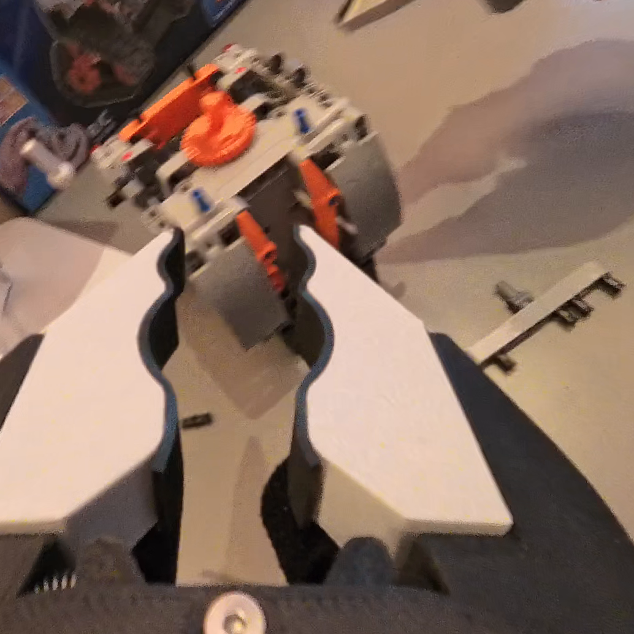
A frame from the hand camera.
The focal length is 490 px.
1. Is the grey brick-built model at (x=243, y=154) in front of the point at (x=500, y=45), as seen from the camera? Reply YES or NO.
YES
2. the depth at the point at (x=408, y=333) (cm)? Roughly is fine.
10cm
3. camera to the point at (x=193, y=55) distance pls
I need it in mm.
391mm
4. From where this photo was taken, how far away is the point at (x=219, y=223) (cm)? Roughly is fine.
17cm
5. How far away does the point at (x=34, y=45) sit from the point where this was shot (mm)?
284mm
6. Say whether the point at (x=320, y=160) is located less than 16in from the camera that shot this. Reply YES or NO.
YES
